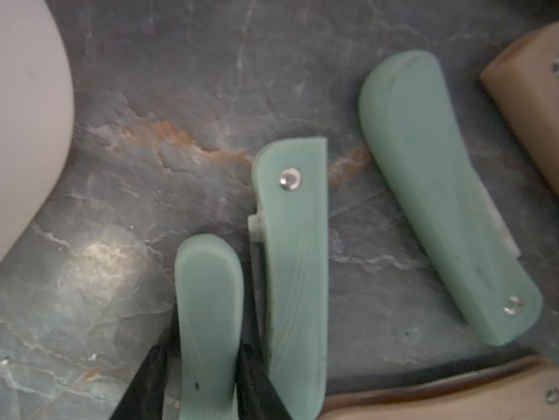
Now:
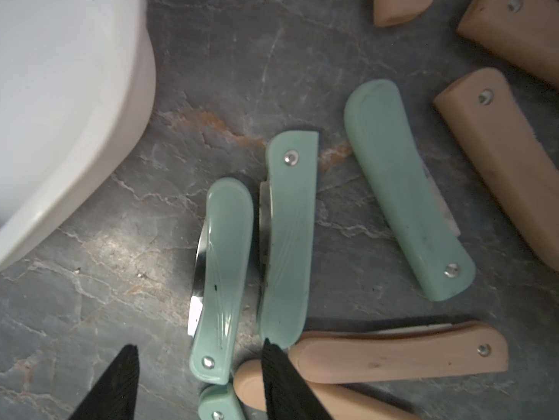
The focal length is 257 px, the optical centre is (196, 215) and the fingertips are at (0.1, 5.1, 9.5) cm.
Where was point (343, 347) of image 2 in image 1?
[378, 419]
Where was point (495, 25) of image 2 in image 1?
out of view
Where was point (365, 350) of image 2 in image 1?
[406, 418]
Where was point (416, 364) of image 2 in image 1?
out of view
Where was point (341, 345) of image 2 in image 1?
[375, 416]
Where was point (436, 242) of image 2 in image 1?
[494, 272]
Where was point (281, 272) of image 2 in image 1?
[288, 338]
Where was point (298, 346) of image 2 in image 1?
out of view
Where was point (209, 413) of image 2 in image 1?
out of view
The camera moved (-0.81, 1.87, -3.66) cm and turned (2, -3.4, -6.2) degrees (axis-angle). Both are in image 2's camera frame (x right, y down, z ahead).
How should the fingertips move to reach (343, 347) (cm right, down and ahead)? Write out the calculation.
In image 1: (378, 419)
Lens distortion: small
Corrected for the turn = (378, 419) rotated by (-2, 3.4, 6.2) degrees = (382, 465)
Shift in y = 465 - 347 = 118 px
Pixels from centre = 465 - 215 = 250 px
Depth = (focal length * move down - pixels from centre * move ahead) / shift = (257 * 1.87 - 250 * (-3.66)) / 118 = (480.59 - (-915)) / 118 = 1395.59 / 118 = 11.8 cm
Right of the camera ~ 6.7 cm
Down from the camera ~ 5.7 cm
Offset = (right, down, depth) - fingertips = (6.7, 5.7, 11.8) - (0.1, 5.1, 9.5) = (6.6, 0.6, 2.3) cm
Would closing now pinch that exact spot? no
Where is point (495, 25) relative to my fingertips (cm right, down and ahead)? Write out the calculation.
In image 1: out of view, so can't triangulate
Estimated depth ~ 9.6 cm
Right of the camera ~ 11.3 cm
Down from the camera ~ -6.7 cm
Offset = (right, down, depth) - fingertips = (11.3, -6.7, 9.6) - (0.1, 5.1, 9.5) = (11.2, -11.8, 0.1) cm
Would closing now pinch that exact spot? no
